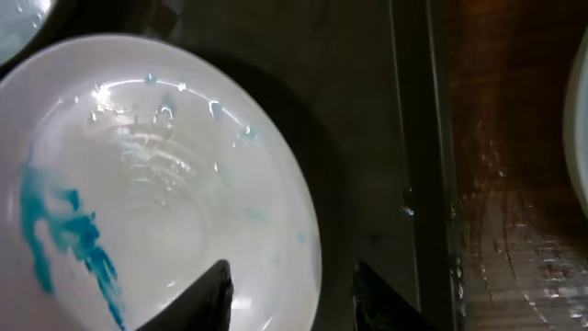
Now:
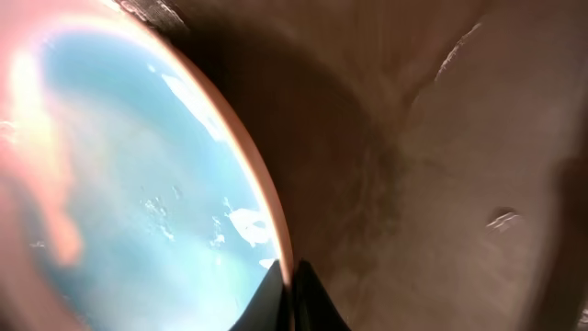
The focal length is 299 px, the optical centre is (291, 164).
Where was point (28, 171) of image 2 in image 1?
out of view
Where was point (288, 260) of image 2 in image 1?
on the gripper
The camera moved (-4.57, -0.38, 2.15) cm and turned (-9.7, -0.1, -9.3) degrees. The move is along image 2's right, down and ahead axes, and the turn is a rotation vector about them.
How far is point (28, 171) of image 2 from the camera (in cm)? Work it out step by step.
Same point in image 1: out of view, so can't triangulate
Depth by eye ≈ 13.0 cm
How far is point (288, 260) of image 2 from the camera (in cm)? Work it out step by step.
Same point in image 1: it moves with the camera, so can't triangulate
Depth by eye ≈ 9.2 cm
